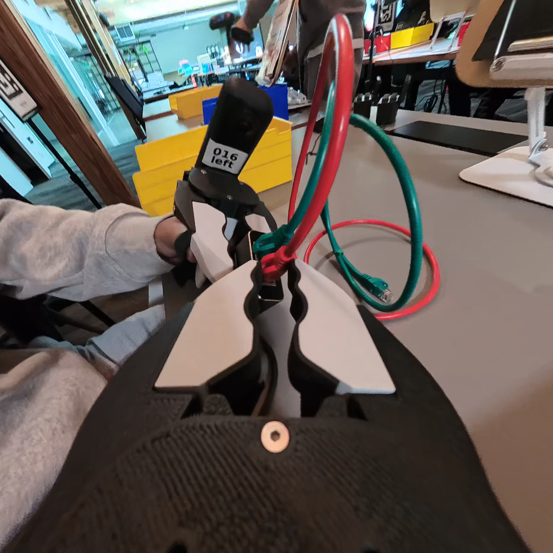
Input: how far away is pixel (240, 334) from the camera in this shot
In cm, please. Roughly is fine.
Output: About 8 cm from the camera.
Input: I'm checking: pixel (481, 149) further than 64 cm from the camera?
Output: No.
Input: Okay, pixel (277, 250) versus pixel (416, 63): which one's closer to the camera?
Output: Pixel (277, 250) is the nearer one.
